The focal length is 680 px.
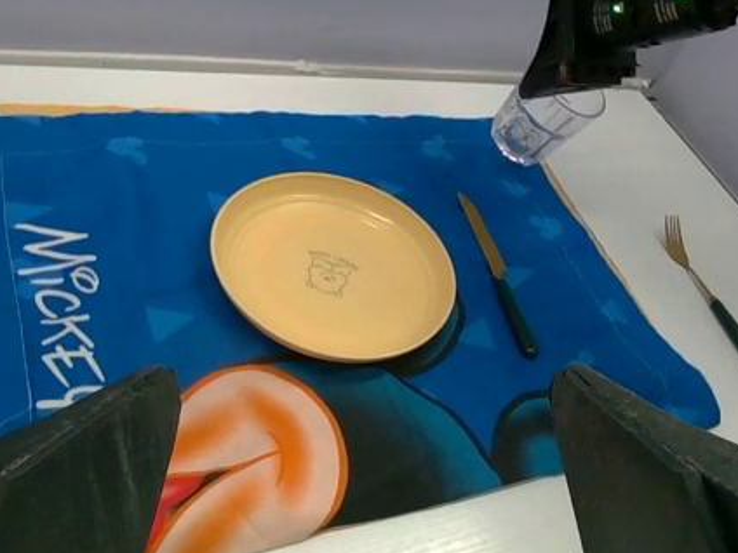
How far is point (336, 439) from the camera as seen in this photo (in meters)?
0.464

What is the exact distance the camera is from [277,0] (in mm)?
706

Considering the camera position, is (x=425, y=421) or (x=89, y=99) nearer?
(x=425, y=421)

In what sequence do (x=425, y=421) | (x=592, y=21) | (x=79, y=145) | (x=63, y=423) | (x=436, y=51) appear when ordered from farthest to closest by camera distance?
(x=436, y=51) > (x=79, y=145) > (x=592, y=21) > (x=425, y=421) > (x=63, y=423)

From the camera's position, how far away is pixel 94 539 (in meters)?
0.108

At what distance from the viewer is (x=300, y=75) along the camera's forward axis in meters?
0.754

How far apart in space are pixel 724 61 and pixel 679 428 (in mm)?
963

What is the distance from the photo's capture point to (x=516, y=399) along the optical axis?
0.532 meters

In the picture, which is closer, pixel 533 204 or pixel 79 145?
pixel 79 145

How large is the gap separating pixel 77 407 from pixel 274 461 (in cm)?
34.0

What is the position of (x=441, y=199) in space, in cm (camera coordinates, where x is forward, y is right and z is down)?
(66.6, 7.1, -7.5)

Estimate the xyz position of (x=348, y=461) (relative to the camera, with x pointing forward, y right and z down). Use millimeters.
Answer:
(456, -13, 125)

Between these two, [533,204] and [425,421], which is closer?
[425,421]

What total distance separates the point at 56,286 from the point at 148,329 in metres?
0.071

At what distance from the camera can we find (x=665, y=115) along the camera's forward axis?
986 mm

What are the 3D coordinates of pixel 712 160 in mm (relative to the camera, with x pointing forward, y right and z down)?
(928, 476, -160)

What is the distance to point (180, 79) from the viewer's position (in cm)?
67.9

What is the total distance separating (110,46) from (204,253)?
284 millimetres

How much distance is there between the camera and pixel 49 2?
0.633m

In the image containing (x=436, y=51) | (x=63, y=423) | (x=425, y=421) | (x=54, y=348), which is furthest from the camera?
(x=436, y=51)

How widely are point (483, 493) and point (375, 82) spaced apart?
48.3cm

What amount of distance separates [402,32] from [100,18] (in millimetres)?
322

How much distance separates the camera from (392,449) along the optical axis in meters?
0.471
